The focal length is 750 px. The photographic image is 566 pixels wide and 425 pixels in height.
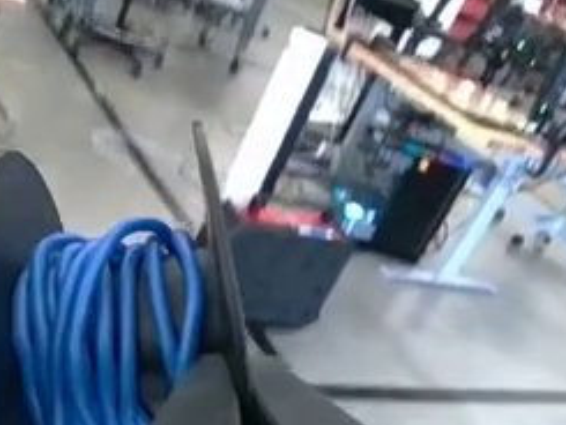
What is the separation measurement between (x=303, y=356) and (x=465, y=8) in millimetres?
2327

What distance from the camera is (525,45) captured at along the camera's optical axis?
395.3cm

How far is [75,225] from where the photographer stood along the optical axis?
2.887m

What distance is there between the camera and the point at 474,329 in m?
3.417

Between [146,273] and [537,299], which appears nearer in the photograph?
[146,273]

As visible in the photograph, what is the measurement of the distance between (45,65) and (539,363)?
3.116 meters

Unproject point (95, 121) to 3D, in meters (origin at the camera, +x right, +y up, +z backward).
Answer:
(-1.010, 0.489, -3.900)

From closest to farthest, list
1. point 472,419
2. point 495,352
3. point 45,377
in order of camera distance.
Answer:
point 45,377
point 472,419
point 495,352

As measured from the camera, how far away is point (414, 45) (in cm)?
415.2

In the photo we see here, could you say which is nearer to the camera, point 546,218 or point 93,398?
point 93,398

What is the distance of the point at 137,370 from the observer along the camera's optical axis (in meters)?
0.121

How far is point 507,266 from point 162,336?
171.51 inches

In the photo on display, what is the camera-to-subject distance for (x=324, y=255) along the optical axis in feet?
8.783

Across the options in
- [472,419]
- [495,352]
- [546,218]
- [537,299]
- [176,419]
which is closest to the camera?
[176,419]

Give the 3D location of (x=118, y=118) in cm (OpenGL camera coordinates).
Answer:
(-92.1, 51.9, -406.7)

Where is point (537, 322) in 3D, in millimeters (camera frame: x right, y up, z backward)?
(1205, -538, -3764)

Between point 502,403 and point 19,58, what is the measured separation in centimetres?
320.1

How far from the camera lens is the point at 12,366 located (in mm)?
116

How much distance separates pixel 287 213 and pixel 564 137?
161.7cm

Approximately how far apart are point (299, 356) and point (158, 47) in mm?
3366

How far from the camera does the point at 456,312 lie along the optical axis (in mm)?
3496

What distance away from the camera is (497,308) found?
12.243 feet
